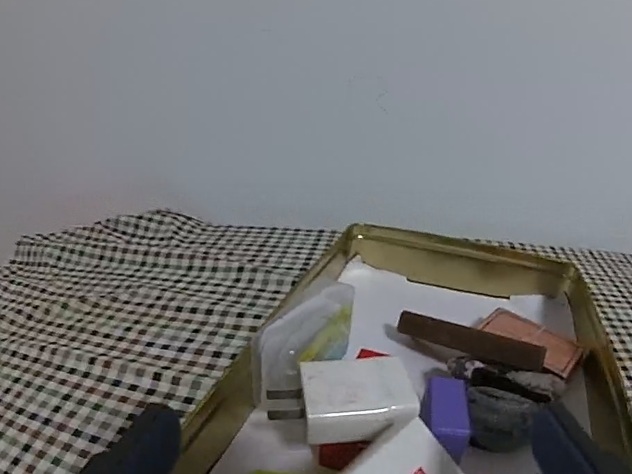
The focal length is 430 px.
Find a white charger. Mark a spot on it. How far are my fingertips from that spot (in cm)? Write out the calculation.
Where the fingertips would meet: at (354, 396), depth ≈ 13.1 cm
White charger: at (354, 396), depth ≈ 16.6 cm
Ahead = object depth - fingertip depth = 16.6 - 13.1 = 3.5 cm
Right of the fingertips ≈ 0.0 cm
Down from the fingertips ≈ 1.0 cm
Straight-line distance = √(ahead² + right² + down²) = √(3.5² + 0.0² + 1.0²) = 3.6 cm
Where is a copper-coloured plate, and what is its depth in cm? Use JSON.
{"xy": [532, 334], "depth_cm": 25.0}
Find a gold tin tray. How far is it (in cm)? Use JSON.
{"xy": [463, 254], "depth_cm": 34.0}
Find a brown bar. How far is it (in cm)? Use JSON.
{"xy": [471, 341], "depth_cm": 25.0}
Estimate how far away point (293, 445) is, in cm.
20.2
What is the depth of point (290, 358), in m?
0.196
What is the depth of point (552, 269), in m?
0.310
